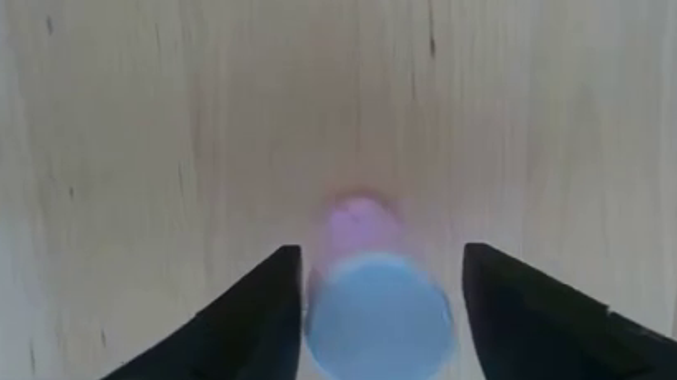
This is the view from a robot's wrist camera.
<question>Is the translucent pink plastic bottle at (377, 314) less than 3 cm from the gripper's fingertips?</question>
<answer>Yep</answer>
